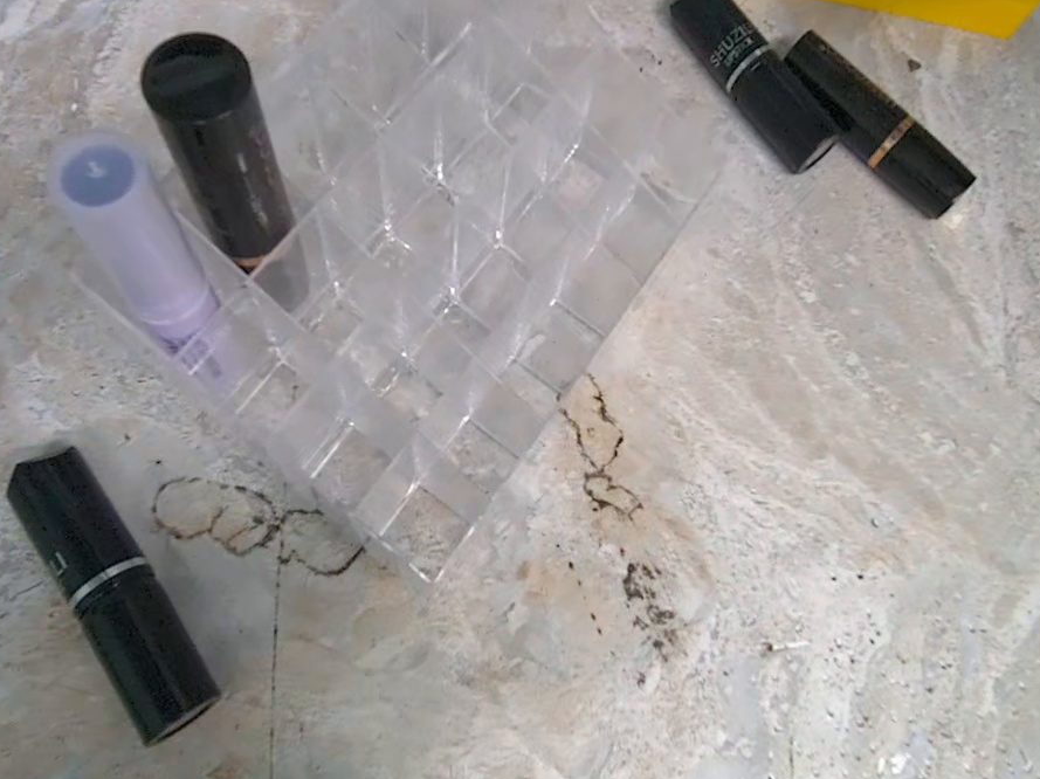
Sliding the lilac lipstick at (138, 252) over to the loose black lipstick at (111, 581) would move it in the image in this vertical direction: down.
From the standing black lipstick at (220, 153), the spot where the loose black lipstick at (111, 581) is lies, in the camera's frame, 4 cm left, 9 cm down and 4 cm forward.
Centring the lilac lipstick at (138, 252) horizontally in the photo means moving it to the right.
